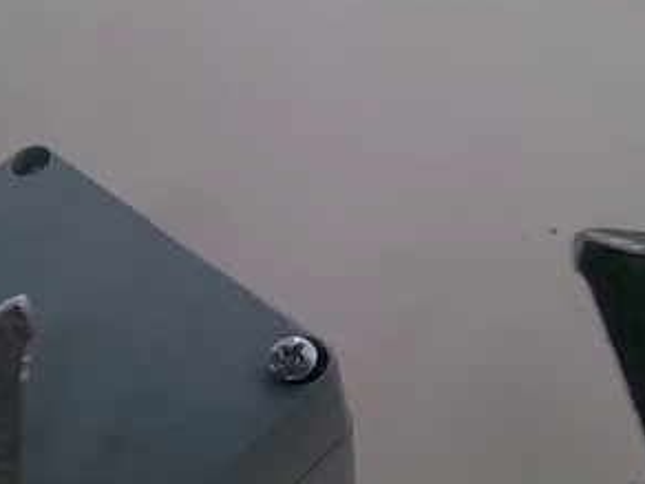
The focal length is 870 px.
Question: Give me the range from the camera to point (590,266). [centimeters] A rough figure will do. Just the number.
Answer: 11

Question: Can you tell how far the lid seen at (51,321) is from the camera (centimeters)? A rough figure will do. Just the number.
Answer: 12

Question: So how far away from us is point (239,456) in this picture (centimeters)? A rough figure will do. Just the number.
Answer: 10

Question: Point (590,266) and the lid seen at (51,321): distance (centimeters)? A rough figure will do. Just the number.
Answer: 7

